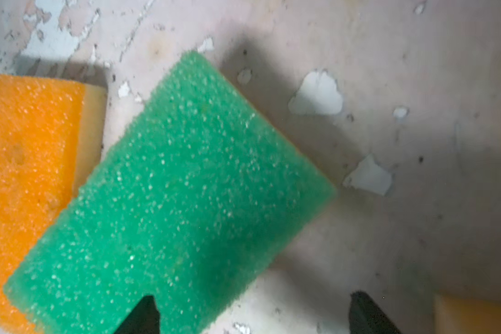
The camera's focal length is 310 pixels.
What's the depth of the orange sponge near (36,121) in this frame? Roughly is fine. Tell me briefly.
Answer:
Maybe 148 mm.
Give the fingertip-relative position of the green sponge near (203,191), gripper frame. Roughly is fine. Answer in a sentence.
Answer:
14 mm to the left, 23 mm up and 25 mm forward to get there.
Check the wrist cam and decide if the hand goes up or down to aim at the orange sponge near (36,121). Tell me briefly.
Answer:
Move up in the image.
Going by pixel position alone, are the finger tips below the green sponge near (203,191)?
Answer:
Yes.
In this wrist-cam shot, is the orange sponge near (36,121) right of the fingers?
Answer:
no
